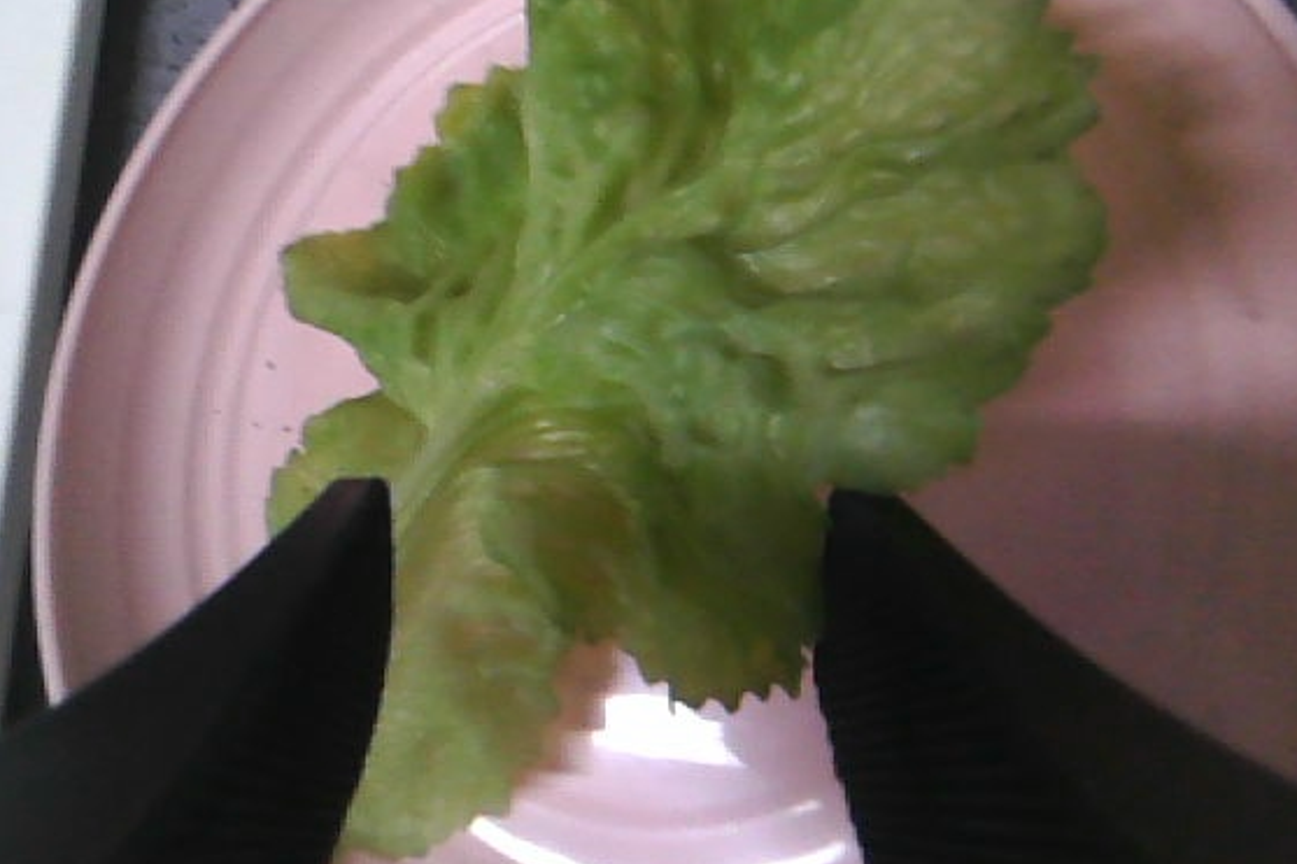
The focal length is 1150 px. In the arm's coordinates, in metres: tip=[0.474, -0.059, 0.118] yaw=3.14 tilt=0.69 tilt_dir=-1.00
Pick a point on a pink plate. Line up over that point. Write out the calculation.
Pink plate: at (1158, 490)
Going straight down, the gripper lands at: (718, 559)
Error right in the image ≈ 0.053 m
Error up in the image ≈ 0.010 m
Image right, in the arm's axes = (cos(yaw), sin(yaw)) = (cos(3.14), sin(3.14)) = (-1.000, 0.002)
Image up, in the arm's axes = (-sin(yaw), cos(yaw)) = (-0.002, -1.000)
Move = error right × image right + error up × image up = 0.053 × (-1.000, 0.002) + 0.010 × (-0.002, -1.000) = (-0.053, -0.010) m
Target = tip + move = (0.474, -0.059) + (-0.053, -0.010) = (0.421, -0.069) m
Distance to move = √((-0.053)² + (-0.010)²) = 0.054 m
Lined up before moving (within 0.02 m)? 0.054 ≥ 0.02, so no
